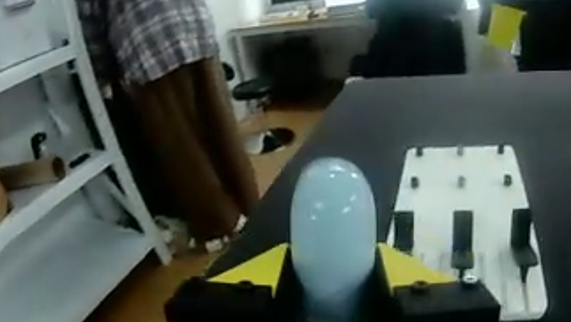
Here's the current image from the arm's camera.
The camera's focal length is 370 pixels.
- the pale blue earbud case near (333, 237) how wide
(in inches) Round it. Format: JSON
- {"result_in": 1}
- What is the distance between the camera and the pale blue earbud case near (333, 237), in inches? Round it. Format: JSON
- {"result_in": 4}
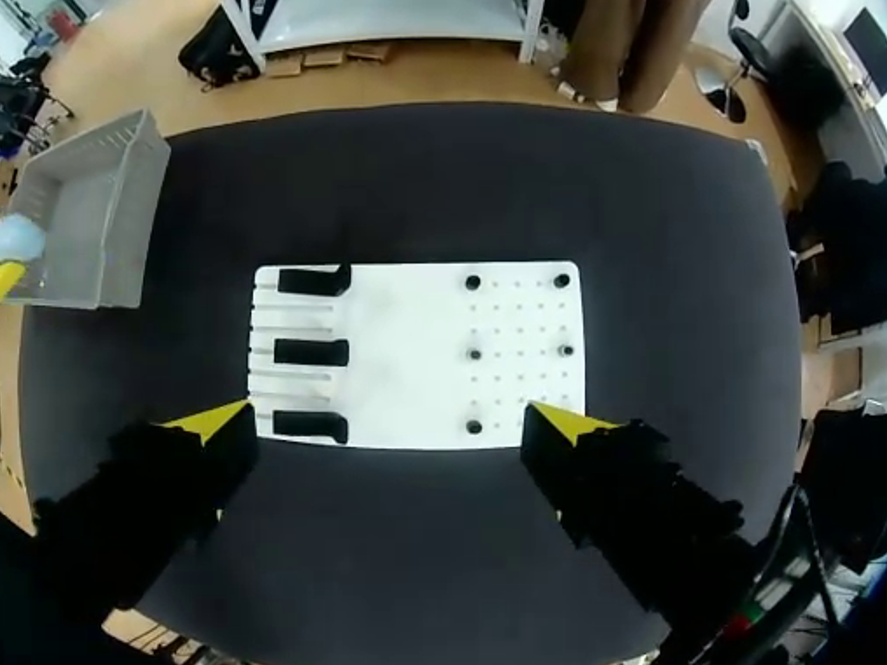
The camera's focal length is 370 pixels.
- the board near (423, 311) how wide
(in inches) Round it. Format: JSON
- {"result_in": 6}
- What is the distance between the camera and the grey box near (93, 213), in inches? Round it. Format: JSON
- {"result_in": 15}
